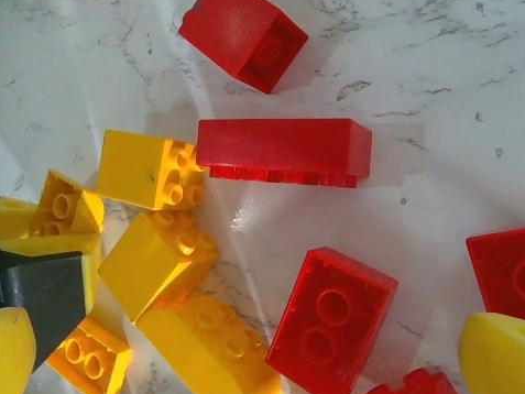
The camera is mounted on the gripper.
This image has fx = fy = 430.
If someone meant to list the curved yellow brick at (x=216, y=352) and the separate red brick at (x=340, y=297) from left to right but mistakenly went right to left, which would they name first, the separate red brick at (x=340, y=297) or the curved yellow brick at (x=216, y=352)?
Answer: the separate red brick
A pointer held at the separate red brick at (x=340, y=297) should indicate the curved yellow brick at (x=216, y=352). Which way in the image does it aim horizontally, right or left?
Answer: left
